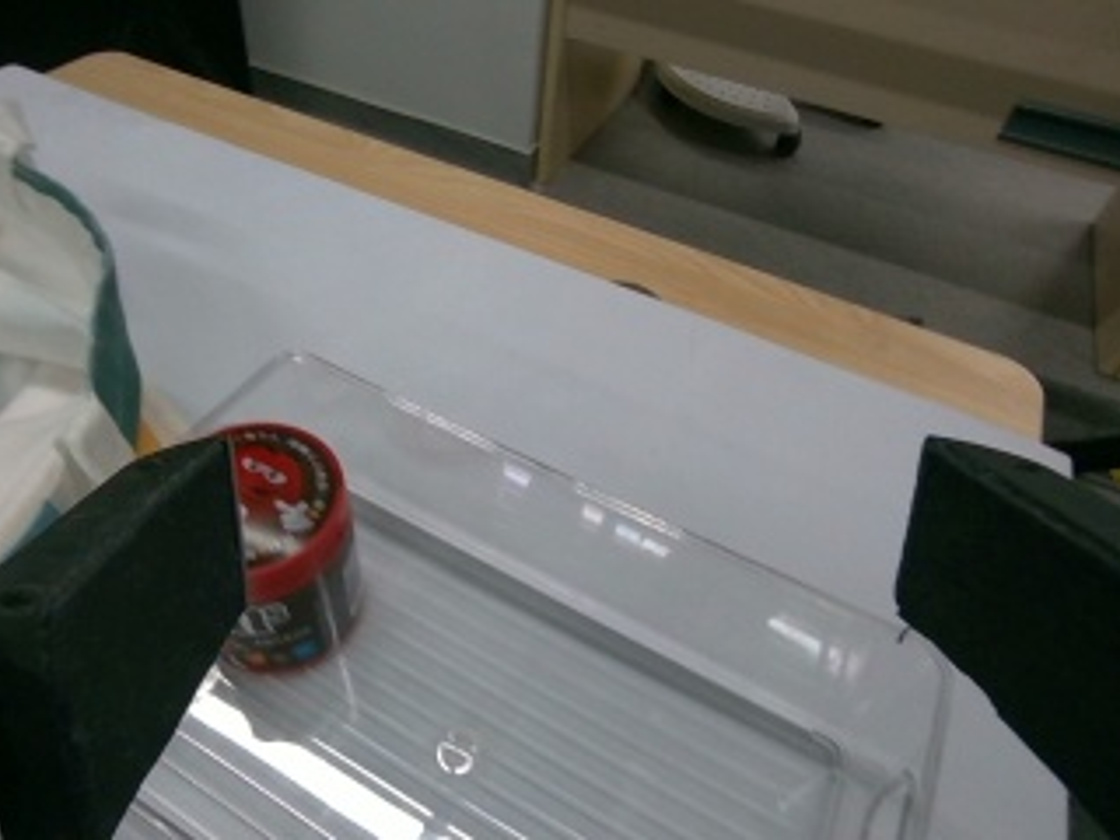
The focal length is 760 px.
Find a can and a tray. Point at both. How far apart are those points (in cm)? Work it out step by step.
Can: pixel (292, 540), depth: about 24.2 cm
Tray: pixel (607, 698), depth: about 29.3 cm
Gap in the image plane: about 12.7 cm
Depth gap = 29.3 - 24.2 = 5.1 cm
Straight-line distance = sqrt(gap in the image plane^2 + depth gap^2) = sqrt(12.7^2 + 5.1^2) = 13.7 cm
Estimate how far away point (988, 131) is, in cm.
116.3
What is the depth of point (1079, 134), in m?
1.120
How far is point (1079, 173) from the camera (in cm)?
115.0
